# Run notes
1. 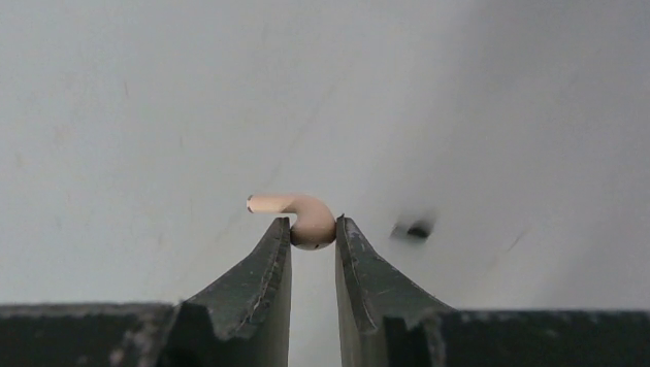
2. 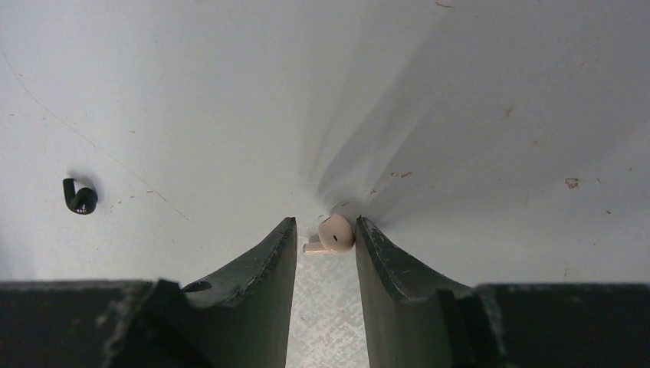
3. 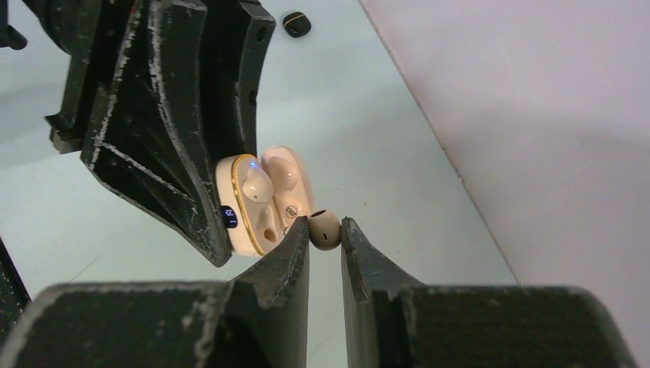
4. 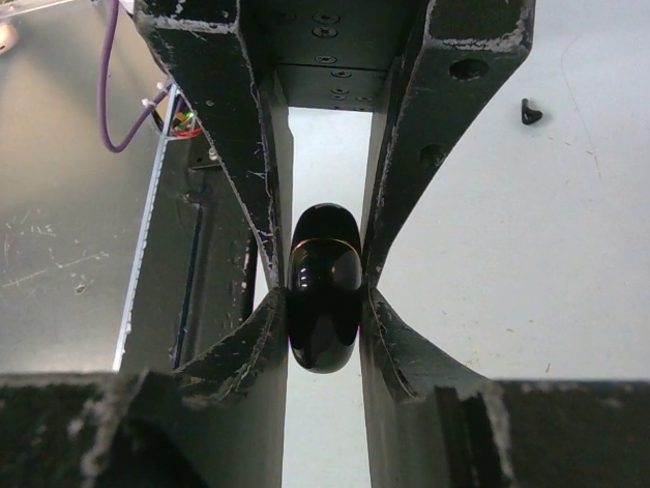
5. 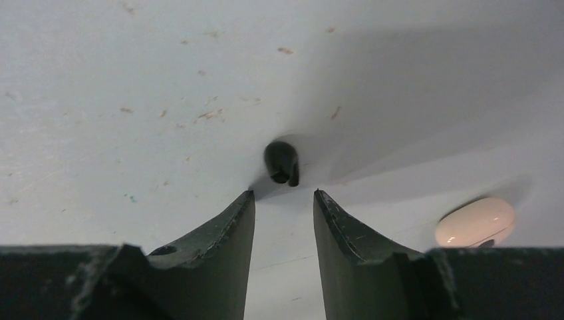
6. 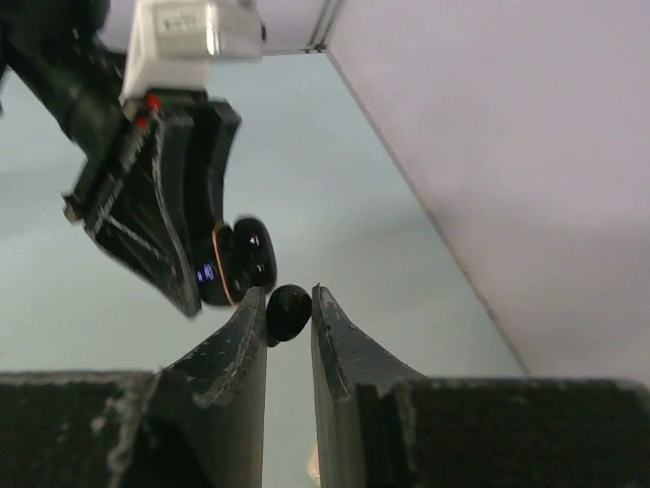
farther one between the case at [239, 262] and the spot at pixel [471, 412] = case at [239, 262]
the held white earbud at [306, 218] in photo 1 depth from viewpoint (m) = 0.141
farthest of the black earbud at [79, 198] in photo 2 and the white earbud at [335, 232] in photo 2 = black earbud
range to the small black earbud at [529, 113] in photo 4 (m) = 0.407
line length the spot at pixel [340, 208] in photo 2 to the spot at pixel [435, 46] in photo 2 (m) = 0.077
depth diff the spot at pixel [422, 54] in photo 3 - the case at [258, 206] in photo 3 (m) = 0.526
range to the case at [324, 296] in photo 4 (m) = 0.128
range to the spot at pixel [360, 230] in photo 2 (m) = 0.125
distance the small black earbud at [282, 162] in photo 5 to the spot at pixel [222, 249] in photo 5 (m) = 0.060
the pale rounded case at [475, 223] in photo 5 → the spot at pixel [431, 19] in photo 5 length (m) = 0.148
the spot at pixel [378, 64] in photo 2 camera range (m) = 0.121
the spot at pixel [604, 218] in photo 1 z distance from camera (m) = 0.407
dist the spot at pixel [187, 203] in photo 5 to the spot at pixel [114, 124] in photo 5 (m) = 0.053
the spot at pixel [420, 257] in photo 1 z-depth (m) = 0.365
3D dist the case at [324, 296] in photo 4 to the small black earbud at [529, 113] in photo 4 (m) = 0.363
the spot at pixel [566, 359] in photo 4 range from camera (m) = 0.329
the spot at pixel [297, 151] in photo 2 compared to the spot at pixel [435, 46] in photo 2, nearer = spot at pixel [435, 46] in photo 2
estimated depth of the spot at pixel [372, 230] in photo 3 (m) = 0.579
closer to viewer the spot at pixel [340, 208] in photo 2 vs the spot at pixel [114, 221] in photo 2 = spot at pixel [340, 208] in photo 2
